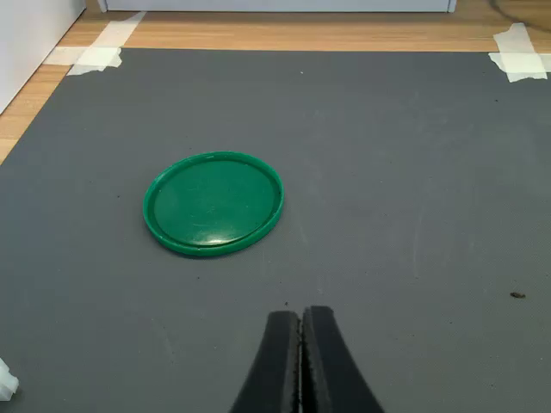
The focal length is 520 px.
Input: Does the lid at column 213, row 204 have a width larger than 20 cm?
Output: no
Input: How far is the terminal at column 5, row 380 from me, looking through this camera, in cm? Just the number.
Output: 24
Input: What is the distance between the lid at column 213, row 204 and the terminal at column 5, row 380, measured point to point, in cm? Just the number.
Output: 15
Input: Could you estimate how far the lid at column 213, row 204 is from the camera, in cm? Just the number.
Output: 33
